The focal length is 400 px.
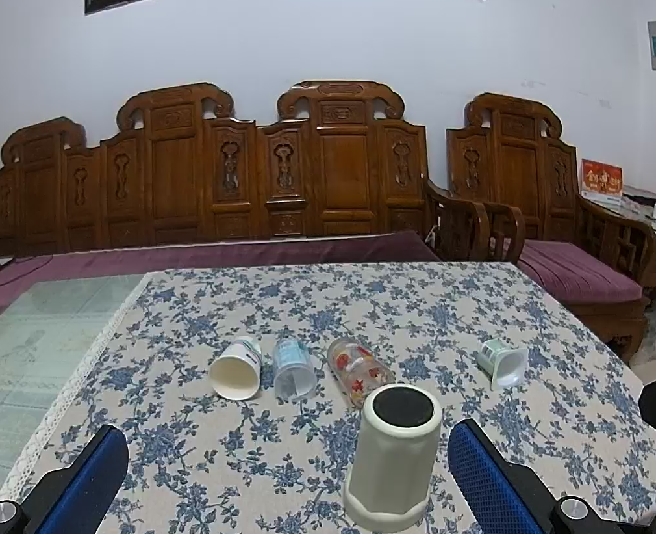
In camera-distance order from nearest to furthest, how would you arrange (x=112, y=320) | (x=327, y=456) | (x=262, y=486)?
(x=262, y=486)
(x=327, y=456)
(x=112, y=320)

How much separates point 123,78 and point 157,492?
67.82 inches

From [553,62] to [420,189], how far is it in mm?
1007

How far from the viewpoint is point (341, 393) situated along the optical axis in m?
0.539

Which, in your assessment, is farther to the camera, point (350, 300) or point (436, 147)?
point (436, 147)

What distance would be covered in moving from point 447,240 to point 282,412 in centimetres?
101.9

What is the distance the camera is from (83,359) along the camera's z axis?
0.590 m

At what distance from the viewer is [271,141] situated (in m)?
1.579

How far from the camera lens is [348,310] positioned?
0.772 meters

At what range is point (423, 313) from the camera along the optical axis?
76.2cm

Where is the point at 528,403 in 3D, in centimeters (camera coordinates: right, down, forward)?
(29.8, 18.9, 50.7)

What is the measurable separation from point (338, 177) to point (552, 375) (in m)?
1.221

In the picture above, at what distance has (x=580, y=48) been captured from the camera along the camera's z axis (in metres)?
1.514

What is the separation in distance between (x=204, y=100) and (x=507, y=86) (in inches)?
52.92

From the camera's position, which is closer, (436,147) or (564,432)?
(564,432)

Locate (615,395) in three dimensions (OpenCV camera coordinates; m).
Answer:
(0.480, 0.189, 0.507)

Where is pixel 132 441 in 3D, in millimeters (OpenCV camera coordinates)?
(-246, 218, 426)

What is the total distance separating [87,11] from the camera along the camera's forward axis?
52.29 inches

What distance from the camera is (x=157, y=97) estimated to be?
1499 mm

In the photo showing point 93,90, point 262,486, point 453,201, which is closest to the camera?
point 262,486

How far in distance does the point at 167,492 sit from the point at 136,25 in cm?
182.3

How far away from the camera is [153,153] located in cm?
154.7

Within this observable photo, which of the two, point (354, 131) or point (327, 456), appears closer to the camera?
point (327, 456)
